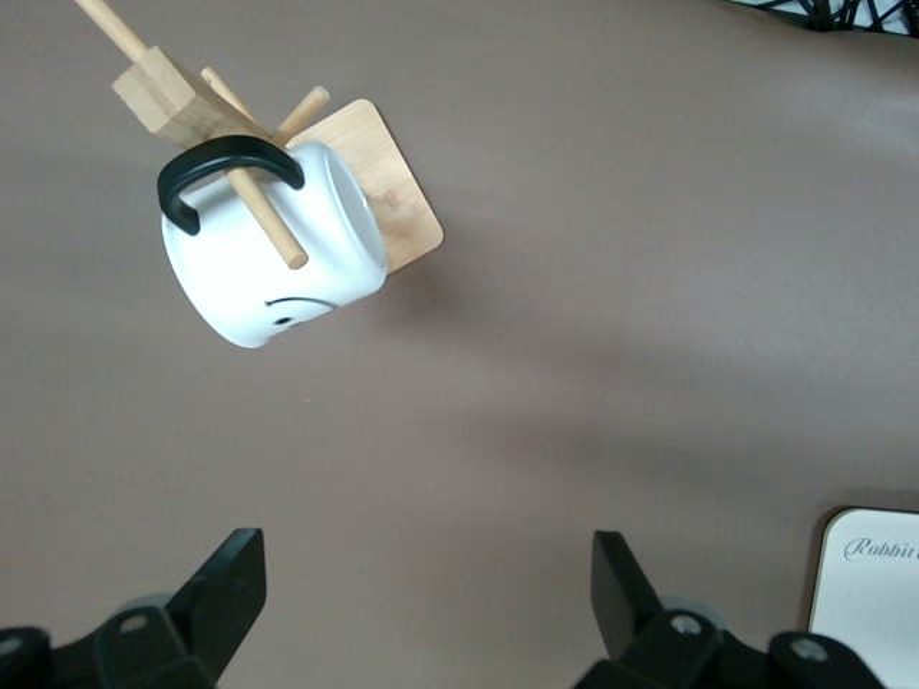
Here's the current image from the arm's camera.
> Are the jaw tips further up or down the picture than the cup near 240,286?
Down.
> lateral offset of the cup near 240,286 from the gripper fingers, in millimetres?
Left by 101 mm.
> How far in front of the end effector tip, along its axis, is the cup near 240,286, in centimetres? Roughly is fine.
12 cm.
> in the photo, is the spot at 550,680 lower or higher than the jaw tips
Lower.
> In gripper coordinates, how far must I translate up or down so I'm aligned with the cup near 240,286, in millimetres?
Up by 84 mm.
